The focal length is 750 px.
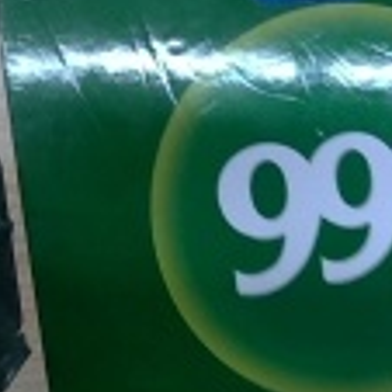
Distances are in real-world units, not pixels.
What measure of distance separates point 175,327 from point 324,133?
1.26 inches

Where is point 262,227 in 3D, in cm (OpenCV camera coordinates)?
(0.9, 0.4, 9.9)

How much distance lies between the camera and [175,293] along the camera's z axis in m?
0.10

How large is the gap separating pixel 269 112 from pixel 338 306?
0.03 m

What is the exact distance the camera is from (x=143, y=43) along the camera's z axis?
0.10 meters

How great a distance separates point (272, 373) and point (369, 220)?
2.4 cm

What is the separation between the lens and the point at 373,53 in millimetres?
97

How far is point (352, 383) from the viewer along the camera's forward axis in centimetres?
10.1

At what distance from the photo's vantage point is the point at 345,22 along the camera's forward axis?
9.7cm

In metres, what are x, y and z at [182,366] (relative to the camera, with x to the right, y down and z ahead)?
(-0.001, 0.022, 0.100)

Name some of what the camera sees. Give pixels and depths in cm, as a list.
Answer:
- green box (320, 199): 9.9 cm

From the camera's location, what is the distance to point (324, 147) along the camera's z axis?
0.322ft

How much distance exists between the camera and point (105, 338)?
0.329 ft

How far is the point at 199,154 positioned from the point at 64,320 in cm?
2.6

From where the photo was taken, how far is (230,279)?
3.92 inches
